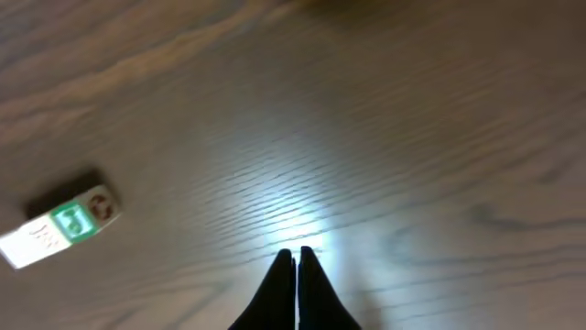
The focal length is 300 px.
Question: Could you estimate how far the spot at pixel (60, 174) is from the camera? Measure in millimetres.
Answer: Its depth is about 245 millimetres.

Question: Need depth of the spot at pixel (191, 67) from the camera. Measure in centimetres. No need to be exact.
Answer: That's 21 centimetres.

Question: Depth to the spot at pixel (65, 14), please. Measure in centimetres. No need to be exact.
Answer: I'd estimate 20 centimetres.

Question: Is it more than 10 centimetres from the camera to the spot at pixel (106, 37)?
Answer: yes

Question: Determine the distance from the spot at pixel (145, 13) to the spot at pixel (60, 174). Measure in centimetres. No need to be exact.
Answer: Roughly 15 centimetres in a straight line.

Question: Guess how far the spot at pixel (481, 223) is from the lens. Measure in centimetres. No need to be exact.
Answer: About 23 centimetres from the camera.

